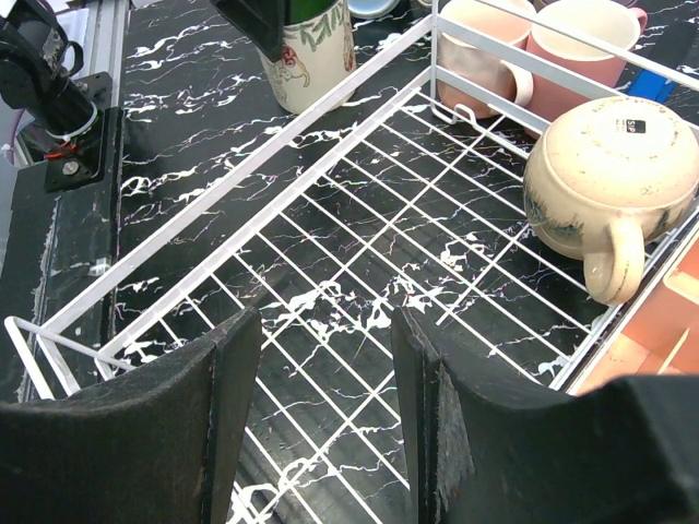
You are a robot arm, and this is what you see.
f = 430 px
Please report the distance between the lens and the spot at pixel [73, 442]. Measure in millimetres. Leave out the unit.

49

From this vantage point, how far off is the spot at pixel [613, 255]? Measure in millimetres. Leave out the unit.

265

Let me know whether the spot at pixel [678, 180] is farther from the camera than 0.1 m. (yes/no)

Yes

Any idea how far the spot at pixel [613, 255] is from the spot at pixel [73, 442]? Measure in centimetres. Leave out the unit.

29.3

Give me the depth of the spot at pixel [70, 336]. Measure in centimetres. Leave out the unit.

40.2

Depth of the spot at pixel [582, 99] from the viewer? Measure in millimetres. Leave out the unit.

346

